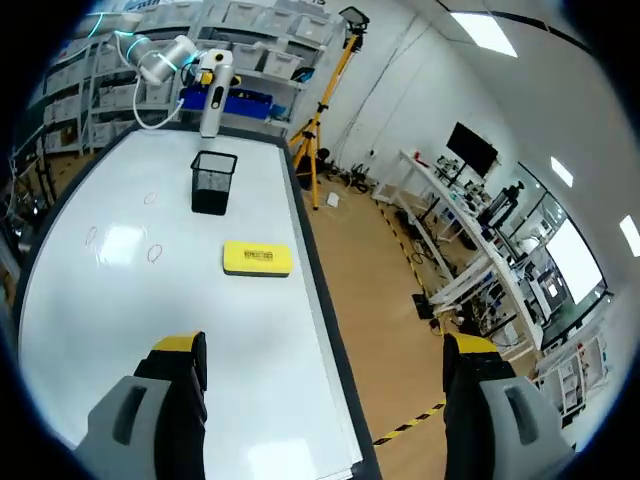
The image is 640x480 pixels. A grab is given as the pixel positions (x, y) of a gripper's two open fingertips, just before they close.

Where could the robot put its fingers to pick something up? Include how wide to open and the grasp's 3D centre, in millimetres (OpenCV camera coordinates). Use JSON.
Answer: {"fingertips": [[191, 171], [236, 177]], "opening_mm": 90, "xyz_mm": [-205, -128, 333]}

